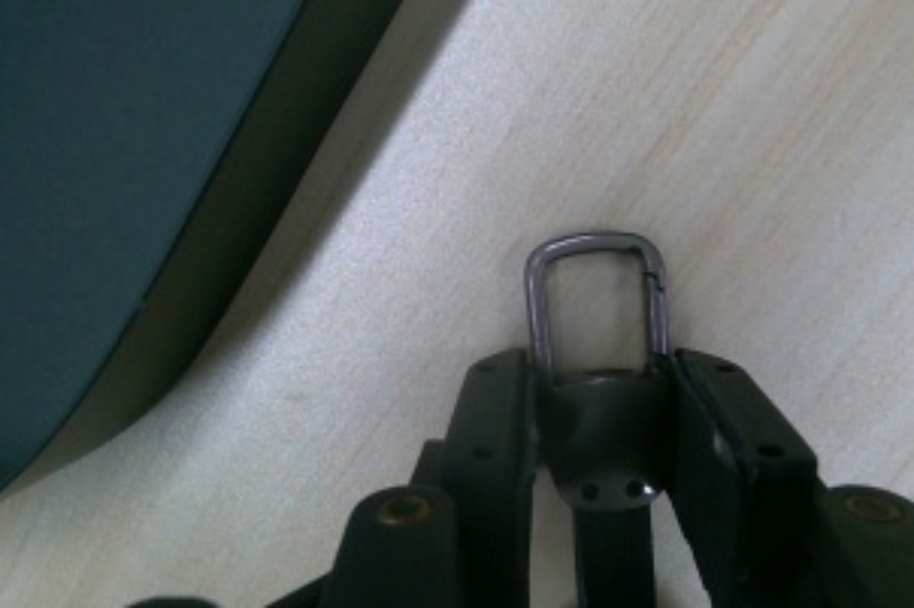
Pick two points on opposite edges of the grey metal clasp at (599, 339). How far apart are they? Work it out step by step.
Actual size: about 4.2 cm
Edge pixels: (593, 233), (611, 511)
Size in the image = sqrt((611 - 593)^2 + (511 - 233)^2) = 279 px
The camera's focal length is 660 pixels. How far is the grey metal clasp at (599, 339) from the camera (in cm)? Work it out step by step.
Depth = focal length * actual size / size in the image = 660 * 4.2 / 279 = 9.9 cm
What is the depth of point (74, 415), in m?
0.078
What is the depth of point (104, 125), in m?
0.098
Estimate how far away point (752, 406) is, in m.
0.078
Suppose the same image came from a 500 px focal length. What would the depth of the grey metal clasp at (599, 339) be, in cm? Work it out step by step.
Depth = focal length * actual size / size in the image = 500 * 4.2 / 279 = 7.5 cm
